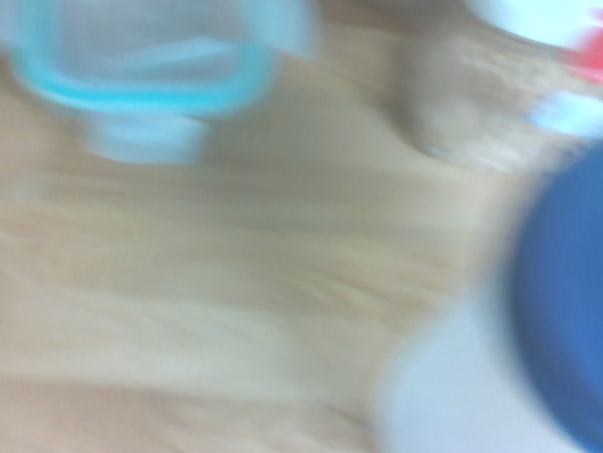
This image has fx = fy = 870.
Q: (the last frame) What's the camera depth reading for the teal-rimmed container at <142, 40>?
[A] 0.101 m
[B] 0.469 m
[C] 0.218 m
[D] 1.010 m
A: B
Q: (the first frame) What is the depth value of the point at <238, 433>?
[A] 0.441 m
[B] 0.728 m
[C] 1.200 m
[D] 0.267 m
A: A
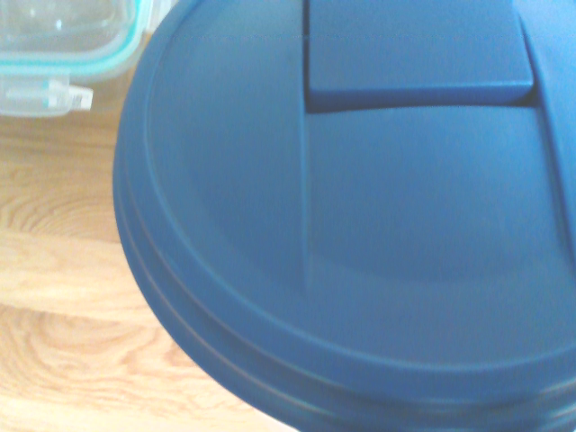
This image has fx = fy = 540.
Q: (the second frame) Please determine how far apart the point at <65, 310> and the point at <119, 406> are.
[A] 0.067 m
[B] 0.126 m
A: A
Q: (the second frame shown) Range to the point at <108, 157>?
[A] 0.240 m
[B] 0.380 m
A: B
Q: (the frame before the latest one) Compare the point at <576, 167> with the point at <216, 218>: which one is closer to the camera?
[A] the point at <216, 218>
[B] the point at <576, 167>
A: B
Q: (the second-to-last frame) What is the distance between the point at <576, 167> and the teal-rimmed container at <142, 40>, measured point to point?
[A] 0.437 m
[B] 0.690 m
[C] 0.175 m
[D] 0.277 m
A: D
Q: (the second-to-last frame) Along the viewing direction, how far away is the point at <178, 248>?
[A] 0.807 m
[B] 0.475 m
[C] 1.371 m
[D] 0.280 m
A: B
